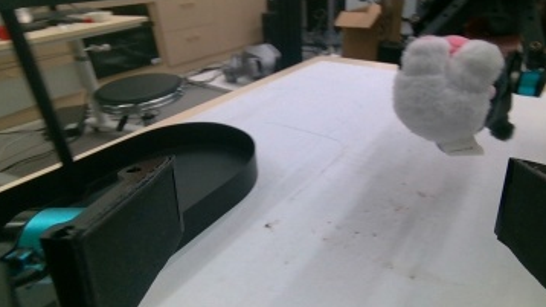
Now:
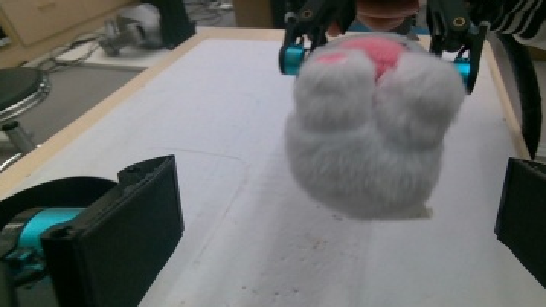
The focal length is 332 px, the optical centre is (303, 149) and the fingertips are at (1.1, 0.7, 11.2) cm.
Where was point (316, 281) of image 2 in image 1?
[394, 232]
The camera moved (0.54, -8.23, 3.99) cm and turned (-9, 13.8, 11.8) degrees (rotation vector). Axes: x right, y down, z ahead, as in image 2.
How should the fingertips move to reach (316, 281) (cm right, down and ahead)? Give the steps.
In image 1: (394, 232)
Lens distortion: small
Corrected for the turn = (394, 232) rotated by (9, -13.8, -11.8) degrees = (320, 165)
Shift in y = 165 - 281 = -116 px
Pixels from centre = 165 - 149 = 16 px
Depth = (focal length * move down - pixels from centre * move ahead) / shift = (332 * (-8.23) - 16 * 3.99) / (-116) = (-2732.36 - 63.84) / (-116) = -2796.2 / (-116) = 24.1 cm
Right of the camera = (x - centre x) * depth / focal length = (316 - 303) * 24.1 / 332 = 0.9 cm
Down from the camera = (y - centre y) * depth / focal length = (281 - 149) * 24.1 / 332 = 9.6 cm
Offset = (right, down, depth) - fingertips = (0.9, 9.6, 24.1) - (1.1, 0.7, 11.2) = (-0.2, 8.9, 12.9) cm
Would closing now pinch that exact spot? no
